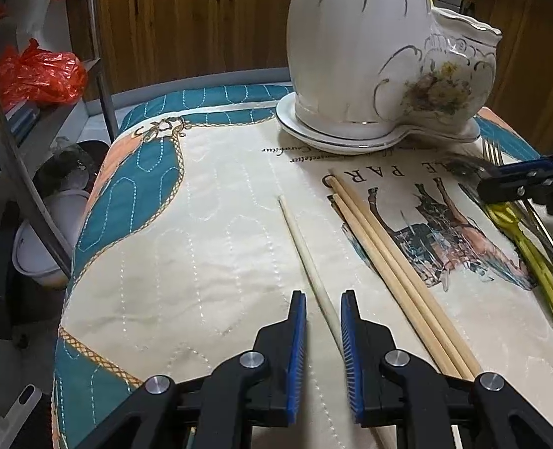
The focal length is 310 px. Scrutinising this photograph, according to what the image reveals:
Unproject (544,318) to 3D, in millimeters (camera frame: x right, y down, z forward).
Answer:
(149, 55, 117)

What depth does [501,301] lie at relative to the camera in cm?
12.8

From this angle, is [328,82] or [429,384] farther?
[328,82]

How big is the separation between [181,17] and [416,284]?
1.575 metres

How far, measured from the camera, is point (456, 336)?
11.5 cm

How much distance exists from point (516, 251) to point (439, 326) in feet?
0.304

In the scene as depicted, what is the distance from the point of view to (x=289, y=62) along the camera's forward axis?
187 mm

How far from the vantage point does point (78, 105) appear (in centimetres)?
126.0

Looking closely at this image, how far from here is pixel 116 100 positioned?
1.388 meters

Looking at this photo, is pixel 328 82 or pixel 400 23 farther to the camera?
pixel 328 82

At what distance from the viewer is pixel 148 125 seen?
230 millimetres

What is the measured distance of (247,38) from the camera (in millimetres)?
1370

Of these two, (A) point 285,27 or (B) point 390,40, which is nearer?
(B) point 390,40

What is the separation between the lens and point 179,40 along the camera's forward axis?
1.275m

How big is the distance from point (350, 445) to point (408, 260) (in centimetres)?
10.0

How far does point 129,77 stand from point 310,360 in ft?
5.436

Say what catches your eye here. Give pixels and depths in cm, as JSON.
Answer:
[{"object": "mat", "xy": [204, 249], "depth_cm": 15.3}, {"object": "pale single chopstick", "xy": [308, 260], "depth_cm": 15.0}, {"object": "white boot-shaped ceramic holder", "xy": [373, 50], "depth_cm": 14.2}, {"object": "yellow-green utensil", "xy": [542, 279], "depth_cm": 13.0}]

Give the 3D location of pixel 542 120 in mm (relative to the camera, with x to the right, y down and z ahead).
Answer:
(481, -199, 379)
